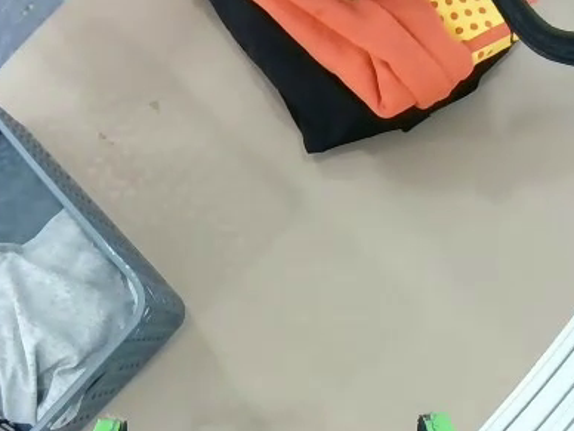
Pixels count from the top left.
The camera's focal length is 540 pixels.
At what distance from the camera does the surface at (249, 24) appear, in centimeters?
43.9 cm
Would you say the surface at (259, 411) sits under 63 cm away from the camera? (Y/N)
Y
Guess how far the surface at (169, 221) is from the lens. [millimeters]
465 mm
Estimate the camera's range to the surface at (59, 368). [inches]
13.4 in
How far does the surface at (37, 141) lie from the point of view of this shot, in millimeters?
484 mm
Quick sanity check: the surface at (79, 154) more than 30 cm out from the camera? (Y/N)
Y
